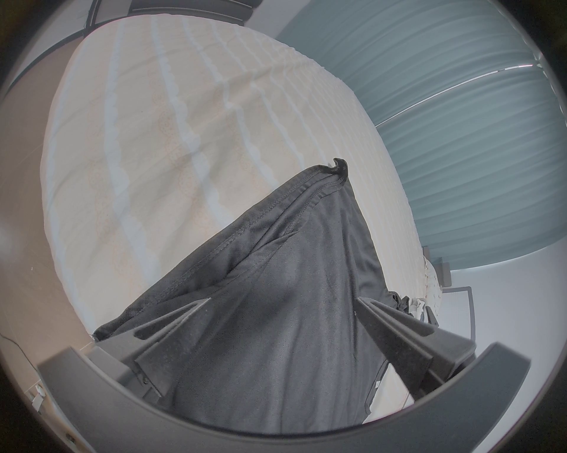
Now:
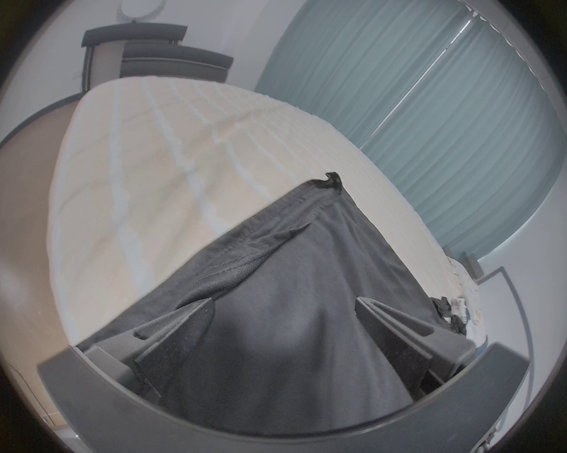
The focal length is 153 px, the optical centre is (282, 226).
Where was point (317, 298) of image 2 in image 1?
[297, 287]
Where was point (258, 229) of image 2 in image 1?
[258, 220]
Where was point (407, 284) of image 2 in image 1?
[377, 280]
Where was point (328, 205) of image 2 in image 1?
[328, 194]
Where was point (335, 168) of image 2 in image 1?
[345, 151]
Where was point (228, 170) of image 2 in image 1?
[235, 146]
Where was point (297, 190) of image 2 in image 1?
[302, 177]
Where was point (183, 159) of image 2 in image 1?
[187, 130]
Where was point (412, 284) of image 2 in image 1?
[381, 281]
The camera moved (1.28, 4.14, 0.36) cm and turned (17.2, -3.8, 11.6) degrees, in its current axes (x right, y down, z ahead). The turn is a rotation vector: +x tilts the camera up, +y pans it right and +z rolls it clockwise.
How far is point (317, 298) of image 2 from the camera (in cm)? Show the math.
Match in image 1: (297, 287)
Lens distortion: small
Corrected for the turn = (297, 287) rotated by (-17.2, 3.8, -11.6) degrees = (331, 344)
Parallax in y = 344 - 298 = 46 px
Pixels from centre = 344 - 226 = 118 px
Depth = (focal length * move down - pixels from centre * move ahead) / parallax = (153 * 4.14 - 118 * 0.36) / 46 = (633.42 - 42.48) / 46 = 590.94 / 46 = 12.8 cm
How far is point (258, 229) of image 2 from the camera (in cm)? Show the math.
Match in image 1: (258, 220)
Lens distortion: small
Corrected for the turn = (258, 220) rotated by (-17.2, 3.8, -11.6) degrees = (272, 271)
Parallax in y = 271 - 229 = 42 px
Pixels from centre = 271 - 226 = 45 px
Depth = (focal length * move down - pixels from centre * move ahead) / parallax = (153 * 4.14 - 45 * 0.36) / 42 = (633.42 - 16.2) / 42 = 617.22 / 42 = 14.7 cm
